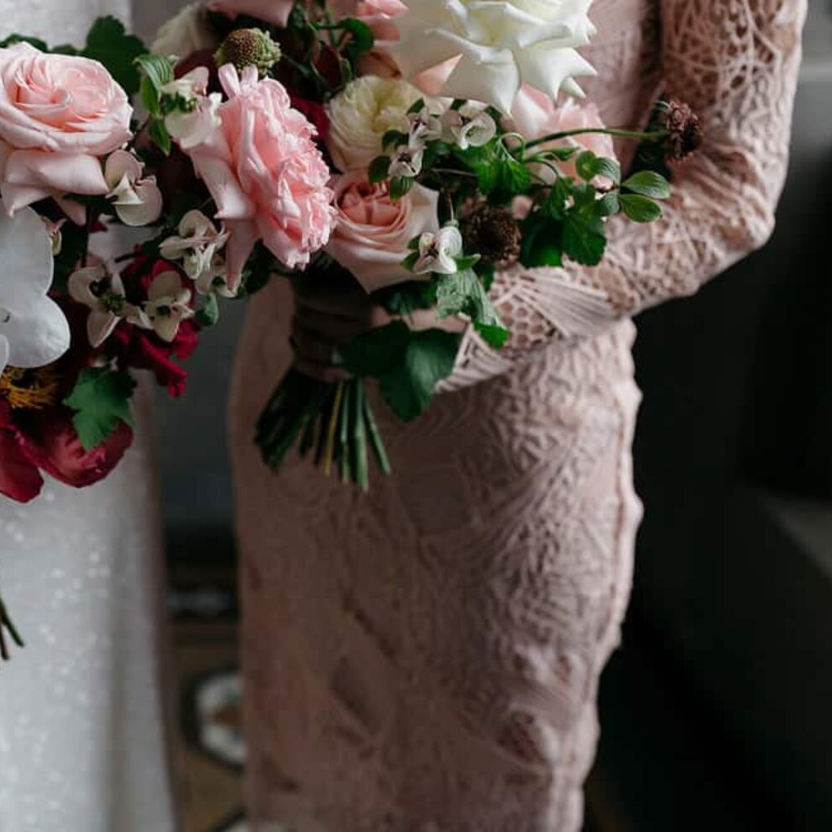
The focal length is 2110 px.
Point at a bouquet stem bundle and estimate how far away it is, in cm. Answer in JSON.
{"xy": [321, 426], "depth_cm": 135.2}
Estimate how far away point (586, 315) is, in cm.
137.9
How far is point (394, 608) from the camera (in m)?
1.55
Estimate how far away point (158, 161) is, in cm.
114.3
